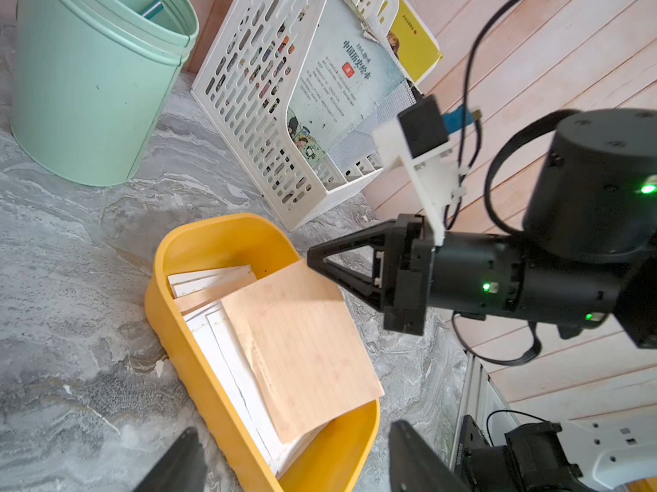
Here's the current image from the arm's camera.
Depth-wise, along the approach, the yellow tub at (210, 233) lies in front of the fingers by 19.5 cm.
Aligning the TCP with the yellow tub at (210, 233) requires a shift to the left.
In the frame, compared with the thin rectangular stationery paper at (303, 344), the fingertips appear lower.
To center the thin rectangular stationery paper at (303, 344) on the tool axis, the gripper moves 0.6 cm right and 9.5 cm down.
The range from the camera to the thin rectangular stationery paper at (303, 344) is 27.2 cm.
